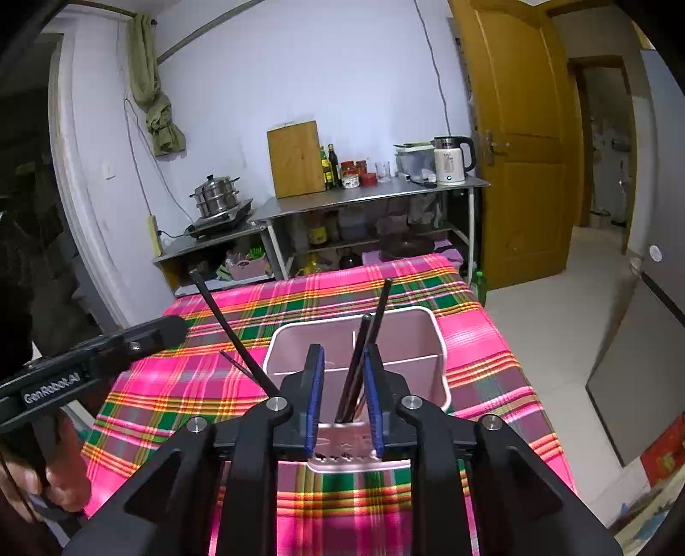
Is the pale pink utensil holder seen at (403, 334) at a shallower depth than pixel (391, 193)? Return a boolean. True
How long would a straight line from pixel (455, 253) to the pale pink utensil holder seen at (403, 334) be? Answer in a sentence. The actual distance between pixel (455, 253) and the pale pink utensil holder seen at (403, 334) is close to 125.3 centimeters.
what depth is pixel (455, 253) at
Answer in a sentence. The range from the camera to pixel (455, 253) is 134.0 centimeters.
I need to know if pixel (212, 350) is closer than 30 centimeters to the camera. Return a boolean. False
